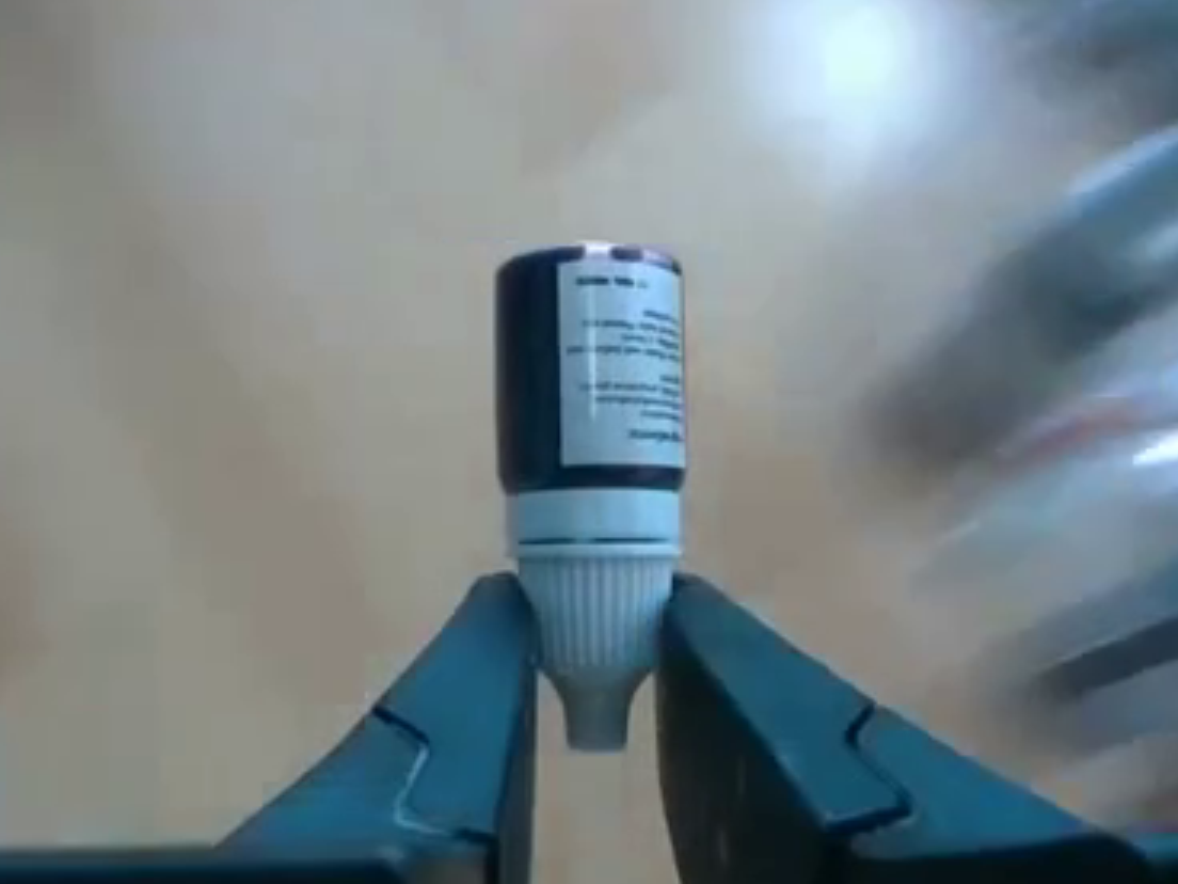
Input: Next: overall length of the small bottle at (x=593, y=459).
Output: 4.6 centimeters
